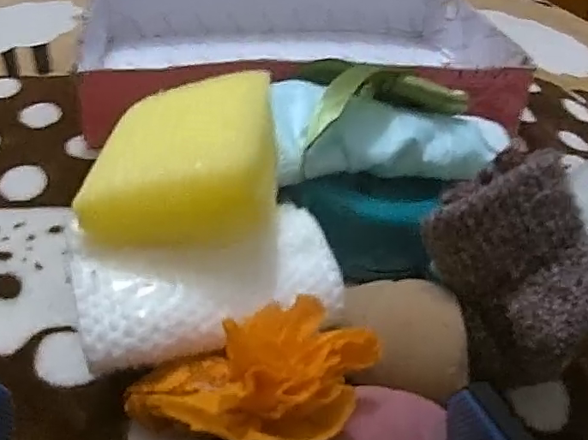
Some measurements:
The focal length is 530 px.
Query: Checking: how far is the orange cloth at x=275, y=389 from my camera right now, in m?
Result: ~0.108m
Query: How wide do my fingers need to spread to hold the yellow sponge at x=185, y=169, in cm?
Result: ~5.3cm
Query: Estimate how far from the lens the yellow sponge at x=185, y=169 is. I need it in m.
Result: ~0.141m
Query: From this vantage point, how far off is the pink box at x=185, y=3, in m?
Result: ~0.384m
